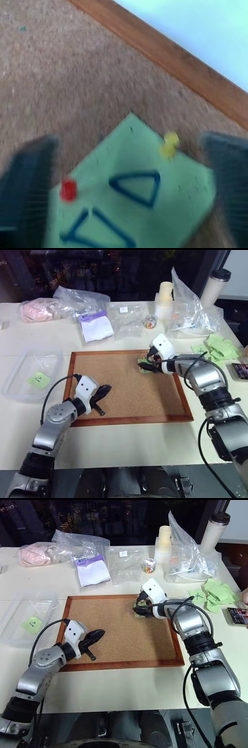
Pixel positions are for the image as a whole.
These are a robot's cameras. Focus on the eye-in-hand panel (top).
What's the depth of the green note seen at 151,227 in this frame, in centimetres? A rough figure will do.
Around 12 centimetres
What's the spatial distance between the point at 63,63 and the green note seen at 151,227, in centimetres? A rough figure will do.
Around 9 centimetres
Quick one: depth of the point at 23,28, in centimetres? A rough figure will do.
Around 16 centimetres
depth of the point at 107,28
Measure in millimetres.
Around 169 millimetres
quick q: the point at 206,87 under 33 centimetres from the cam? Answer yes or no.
Yes
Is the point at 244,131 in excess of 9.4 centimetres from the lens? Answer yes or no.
Yes
